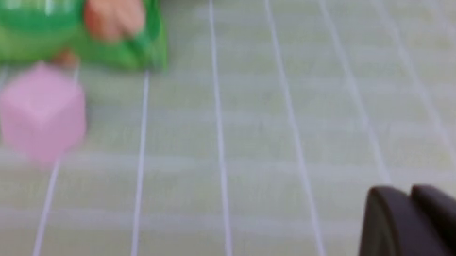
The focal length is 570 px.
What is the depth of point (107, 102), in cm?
37.1
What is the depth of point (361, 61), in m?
0.426
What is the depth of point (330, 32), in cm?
45.3
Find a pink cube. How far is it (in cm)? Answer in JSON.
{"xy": [42, 104], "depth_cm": 31.5}
